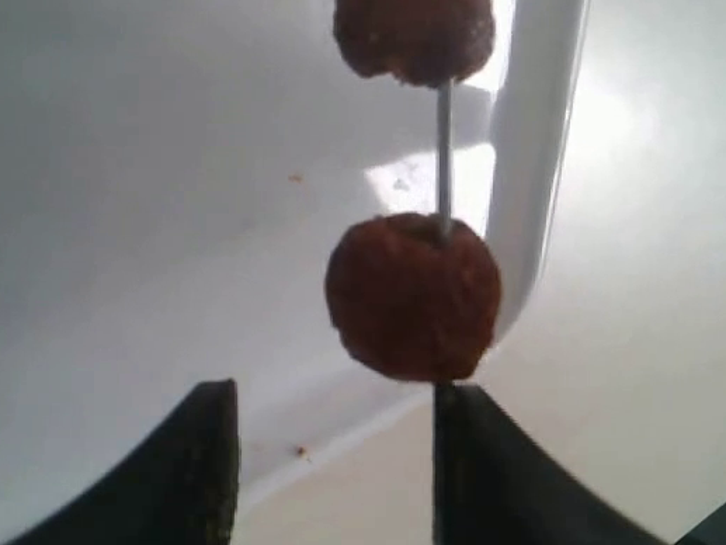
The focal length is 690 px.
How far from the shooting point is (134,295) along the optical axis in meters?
0.130

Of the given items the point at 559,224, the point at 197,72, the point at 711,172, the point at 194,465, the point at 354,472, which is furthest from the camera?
the point at 711,172

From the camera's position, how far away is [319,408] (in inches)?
7.03

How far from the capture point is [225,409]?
10.4 cm

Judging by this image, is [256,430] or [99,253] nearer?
[99,253]

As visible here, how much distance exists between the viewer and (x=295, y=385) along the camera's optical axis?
17.1 cm

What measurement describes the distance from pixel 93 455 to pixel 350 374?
0.222 ft

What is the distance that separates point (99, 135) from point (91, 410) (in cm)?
5.4

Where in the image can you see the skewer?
[443,155]

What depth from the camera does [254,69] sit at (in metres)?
0.128

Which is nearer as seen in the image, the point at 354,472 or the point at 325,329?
the point at 325,329

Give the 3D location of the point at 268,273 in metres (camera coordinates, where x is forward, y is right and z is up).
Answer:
(0.151, -0.021, 0.000)

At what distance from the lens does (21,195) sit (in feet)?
0.356

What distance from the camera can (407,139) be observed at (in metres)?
0.163

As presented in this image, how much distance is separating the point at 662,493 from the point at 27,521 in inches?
15.82

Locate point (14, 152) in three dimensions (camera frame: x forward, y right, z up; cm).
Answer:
(10.5, -5.4, 1.9)

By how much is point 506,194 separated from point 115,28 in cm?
12.2

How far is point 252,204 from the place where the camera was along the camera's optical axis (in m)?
0.140
